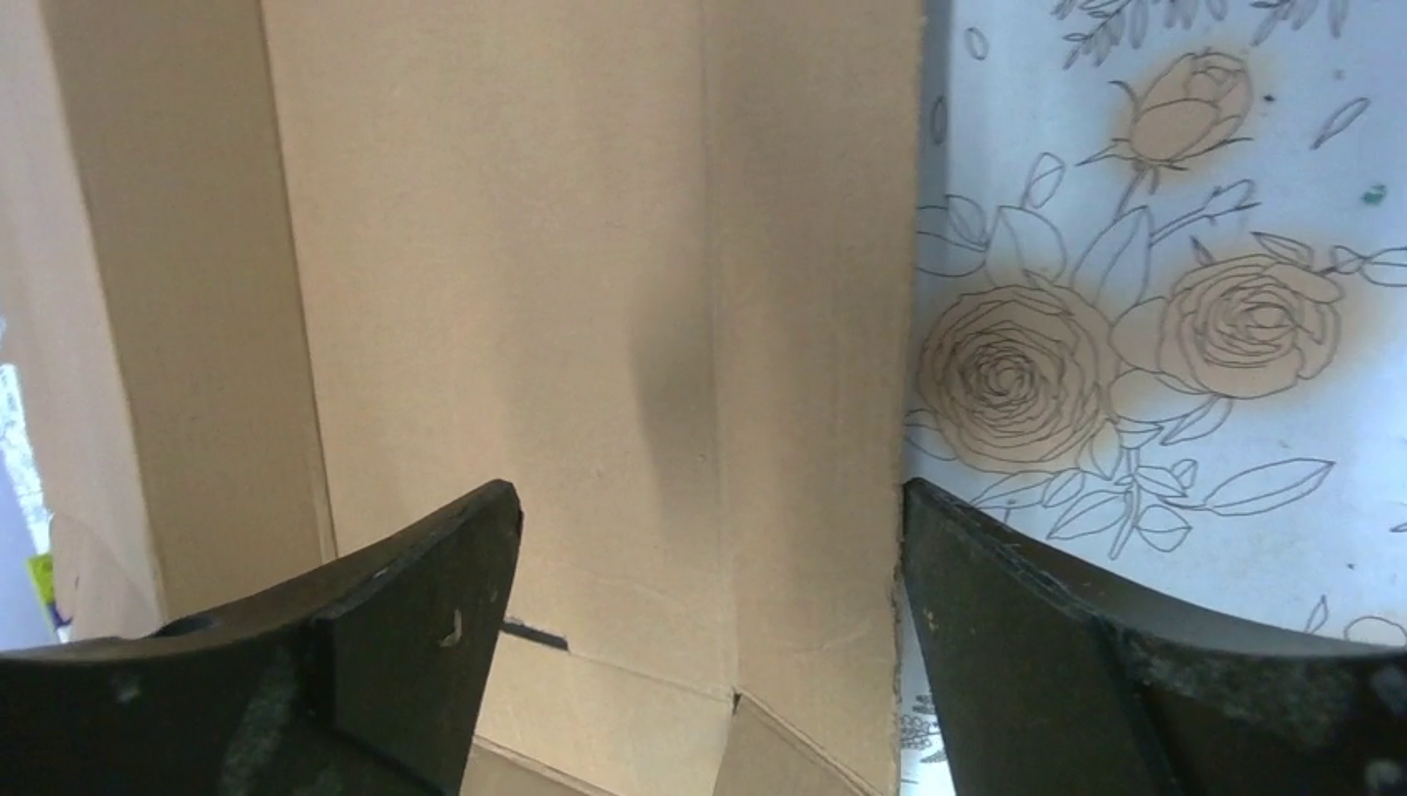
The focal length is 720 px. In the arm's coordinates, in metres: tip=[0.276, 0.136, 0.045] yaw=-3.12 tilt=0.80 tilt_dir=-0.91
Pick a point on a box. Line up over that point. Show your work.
Box: at (490, 239)
Where the gripper would land: (777, 451)
Offset right in the image ≈ -0.092 m
Offset up in the image ≈ 0.050 m
Image right, in the arm's axes = (cos(yaw), sin(yaw)) = (cos(-3.12), sin(-3.12)) = (-1.000, -0.022)
Image up, in the arm's axes = (-sin(yaw), cos(yaw)) = (0.022, -1.000)
Move = offset right × image right + offset up × image up = -0.092 × (-1.000, -0.022) + 0.050 × (0.022, -1.000) = (0.093, -0.048) m
Target = tip + move = (0.276, 0.136) + (0.093, -0.048) = (0.369, 0.088) m
Length of the move = √(0.093² + (-0.048)²) = 0.105 m
Lined up already (within 0.02 m)? 0.105 ≥ 0.02, so no
